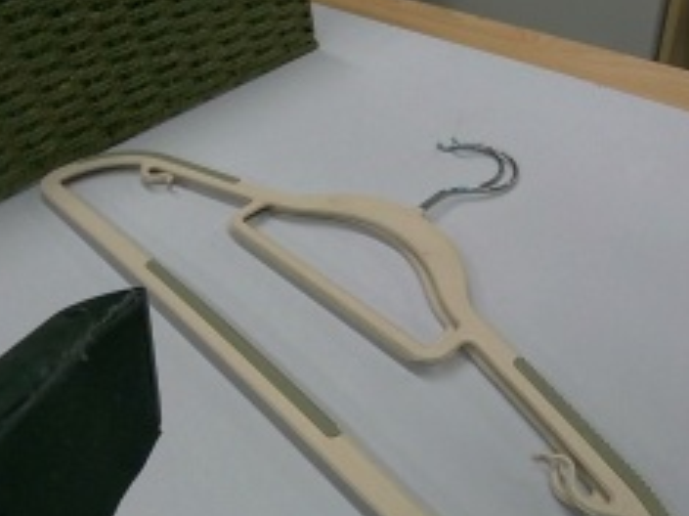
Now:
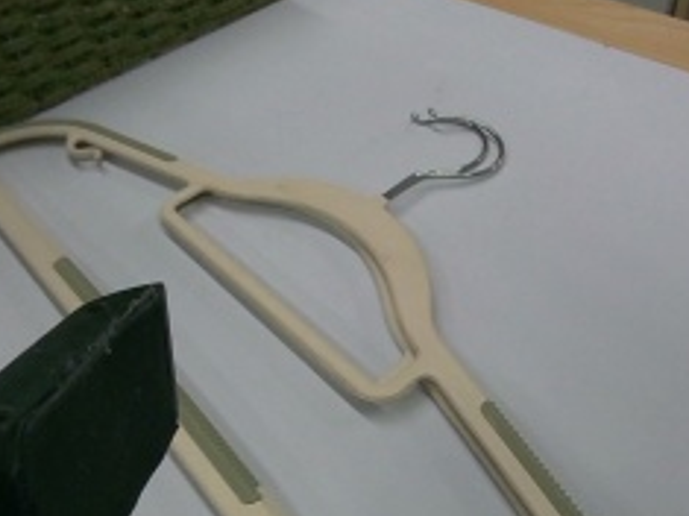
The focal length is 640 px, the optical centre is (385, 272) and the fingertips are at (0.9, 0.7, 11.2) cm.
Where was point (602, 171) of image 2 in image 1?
[602, 185]
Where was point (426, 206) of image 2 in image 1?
[456, 214]
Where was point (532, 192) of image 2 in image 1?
[545, 202]
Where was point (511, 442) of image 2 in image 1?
[541, 387]
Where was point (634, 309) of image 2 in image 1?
[639, 290]
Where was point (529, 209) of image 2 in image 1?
[542, 215]
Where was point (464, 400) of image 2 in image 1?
[499, 357]
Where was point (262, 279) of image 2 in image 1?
[321, 274]
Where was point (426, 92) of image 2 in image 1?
[447, 124]
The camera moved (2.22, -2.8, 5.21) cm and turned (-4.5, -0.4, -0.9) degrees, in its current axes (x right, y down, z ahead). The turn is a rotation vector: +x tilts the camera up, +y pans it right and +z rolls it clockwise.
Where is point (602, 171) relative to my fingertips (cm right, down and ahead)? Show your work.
In image 1: (602, 185)
Lens distortion: small
Corrected for the turn = (602, 185) rotated by (4.5, 0.4, 0.9) degrees = (612, 136)
Shift in y = 136 - 171 = -35 px
Pixels from centre = 136 - 272 = -136 px
Depth = (focal length · move down - pixels from centre · move ahead) / shift = (640 · (-2.8) - (-136) · 5.21) / (-35) = (-1792 - (-708.56)) / (-35) = -1083.44 / (-35) = 31.0 cm
Right of the camera = (x - centre x) · depth / focal length = (602 - 385) · 31.0 / 640 = 10.5 cm
Down from the camera = (y - centre y) · depth / focal length = (171 - 272) · 31.0 / 640 = -4.9 cm
From the fingertips = (right, down, depth) - fingertips = (10.5, -4.9, 31.0) - (0.9, 0.7, 11.2) = (9.6, -5.6, 19.8) cm
Would the fingertips close on that exact spot? no
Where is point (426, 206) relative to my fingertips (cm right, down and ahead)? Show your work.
In image 1: (456, 214)
Lens distortion: small
Corrected for the turn = (456, 214) rotated by (4.5, 0.4, 0.9) degrees = (463, 164)
Shift in y = 164 - 206 = -42 px
Pixels from centre = 164 - 272 = -108 px
Depth = (focal length · move down - pixels from centre · move ahead) / shift = (640 · (-2.8) - (-108) · 5.21) / (-42) = (-1792 - (-562.68)) / (-42) = -1229.32 / (-42) = 29.3 cm
Right of the camera = (x - centre x) · depth / focal length = (426 - 385) · 29.3 / 640 = 1.9 cm
Down from the camera = (y - centre y) · depth / focal length = (206 - 272) · 29.3 / 640 = -3.0 cm
From the fingertips = (right, down, depth) - fingertips = (1.9, -3.0, 29.3) - (0.9, 0.7, 11.2) = (1.0, -3.7, 18.1) cm
Would the fingertips close on that exact spot? no
